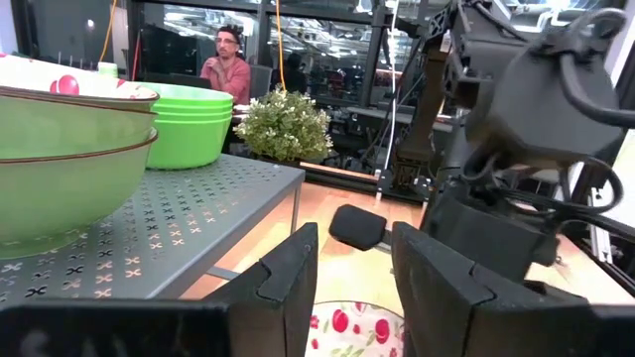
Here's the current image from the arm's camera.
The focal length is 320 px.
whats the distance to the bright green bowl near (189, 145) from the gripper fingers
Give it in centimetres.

21.8

